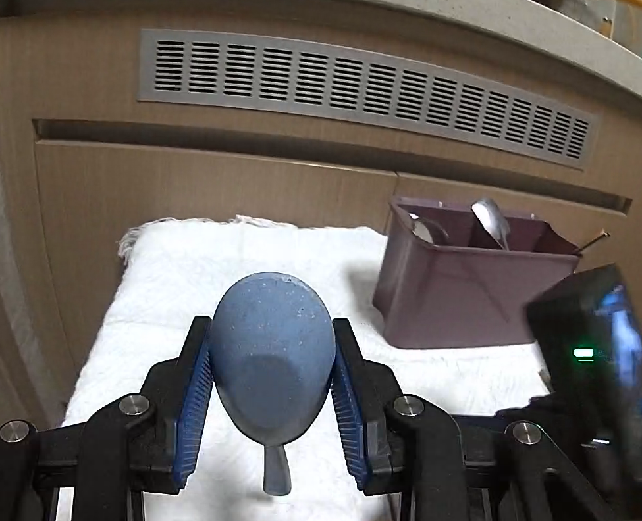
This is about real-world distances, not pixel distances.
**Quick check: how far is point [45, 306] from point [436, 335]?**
539 mm

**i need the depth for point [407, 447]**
74 mm

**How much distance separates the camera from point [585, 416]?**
122 mm

